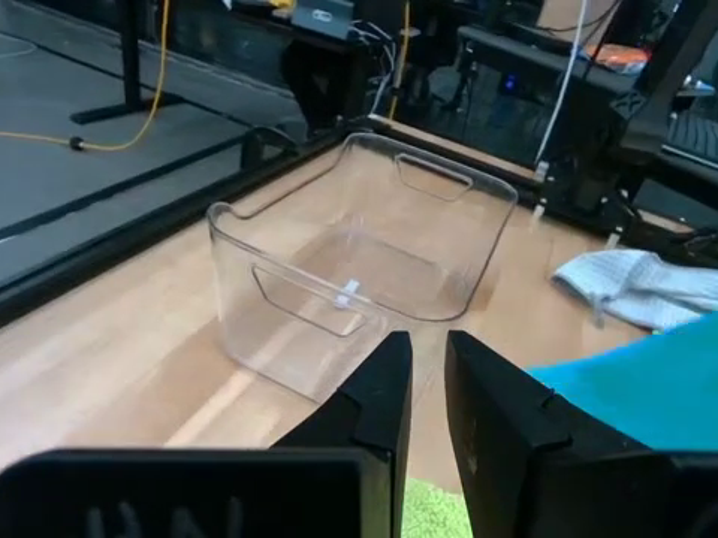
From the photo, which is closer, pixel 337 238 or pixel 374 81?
pixel 337 238

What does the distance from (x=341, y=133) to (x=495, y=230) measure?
28.8 cm

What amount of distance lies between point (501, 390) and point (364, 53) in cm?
224.5

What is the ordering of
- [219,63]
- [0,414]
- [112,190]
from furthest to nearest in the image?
1. [219,63]
2. [112,190]
3. [0,414]

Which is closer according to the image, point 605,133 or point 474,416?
point 474,416

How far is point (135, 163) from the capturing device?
235.8 cm

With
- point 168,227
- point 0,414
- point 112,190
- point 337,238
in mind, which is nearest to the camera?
point 0,414

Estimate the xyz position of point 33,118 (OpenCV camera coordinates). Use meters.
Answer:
(-1.660, -0.768, 2.534)

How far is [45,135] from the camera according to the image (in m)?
2.409

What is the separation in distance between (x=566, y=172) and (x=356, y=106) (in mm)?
1687

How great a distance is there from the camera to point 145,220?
0.460 meters

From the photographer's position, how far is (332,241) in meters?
0.517

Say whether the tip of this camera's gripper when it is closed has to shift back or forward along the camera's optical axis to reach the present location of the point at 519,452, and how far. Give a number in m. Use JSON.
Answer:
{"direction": "back", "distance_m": 0.049}

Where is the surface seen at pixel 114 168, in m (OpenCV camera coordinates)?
(-1.132, -0.468, 2.289)

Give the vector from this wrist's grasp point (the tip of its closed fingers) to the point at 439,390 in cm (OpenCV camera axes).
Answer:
(4.7, 7.4, 26.0)

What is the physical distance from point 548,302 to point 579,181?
24.8cm

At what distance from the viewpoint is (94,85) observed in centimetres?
307.5

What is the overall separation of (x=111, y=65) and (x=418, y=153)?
11.598ft

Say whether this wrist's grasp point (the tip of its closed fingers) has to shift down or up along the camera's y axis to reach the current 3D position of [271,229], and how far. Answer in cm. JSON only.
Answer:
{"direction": "up", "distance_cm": 6.1}

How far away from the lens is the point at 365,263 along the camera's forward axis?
49.4cm

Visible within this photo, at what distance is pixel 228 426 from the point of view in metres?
0.309

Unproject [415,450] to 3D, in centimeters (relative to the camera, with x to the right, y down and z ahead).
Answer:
(3.8, 12.1, 31.9)

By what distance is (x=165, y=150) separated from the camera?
254.9 centimetres

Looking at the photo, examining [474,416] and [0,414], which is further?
[0,414]

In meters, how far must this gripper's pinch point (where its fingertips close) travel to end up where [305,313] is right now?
0.193

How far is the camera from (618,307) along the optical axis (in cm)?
50.8

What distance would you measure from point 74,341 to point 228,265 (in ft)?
0.432
